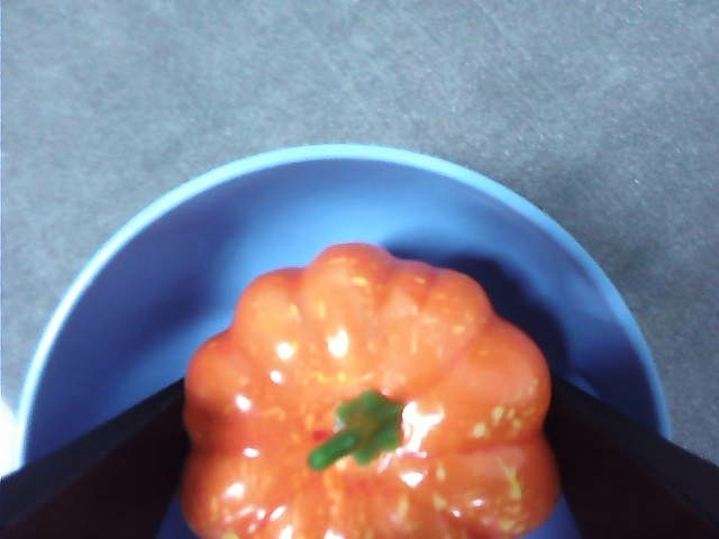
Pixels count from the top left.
Check the distance from my fingertips to the pumpkin.
Answer:
Distance is 33 mm.
